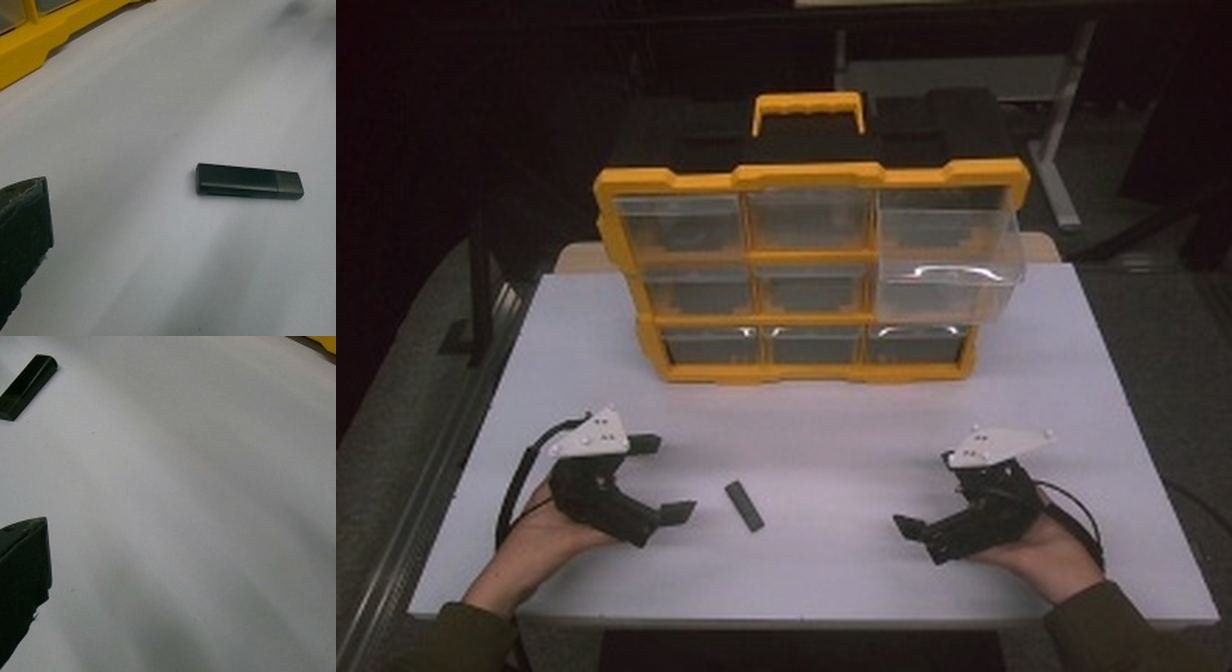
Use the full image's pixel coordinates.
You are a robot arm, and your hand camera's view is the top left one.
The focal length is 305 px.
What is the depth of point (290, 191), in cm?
17.3
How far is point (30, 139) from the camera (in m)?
0.184
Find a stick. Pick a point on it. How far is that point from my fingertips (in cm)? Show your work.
Where the fingertips would meet: pixel (198, 188), depth ≈ 11.4 cm
Stick: pixel (251, 182), depth ≈ 17.2 cm
Ahead = object depth − fingertip depth = 17.2 − 11.4 = 5.8 cm
Right of the fingertips ≈ 3.5 cm
Down from the fingertips ≈ 0.1 cm
Straight-line distance = √(ahead² + right² + down²) = √(5.8² + 3.5² + 0.1²) = 6.8 cm
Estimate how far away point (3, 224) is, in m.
0.068
